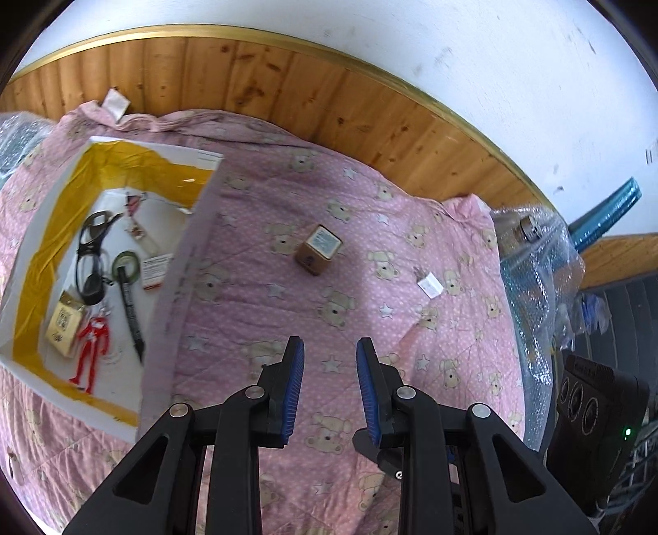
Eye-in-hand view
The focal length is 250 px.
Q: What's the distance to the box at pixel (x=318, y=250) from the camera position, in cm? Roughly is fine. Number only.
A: 34
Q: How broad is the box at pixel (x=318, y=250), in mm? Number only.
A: 44
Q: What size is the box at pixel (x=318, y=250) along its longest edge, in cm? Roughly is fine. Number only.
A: 6
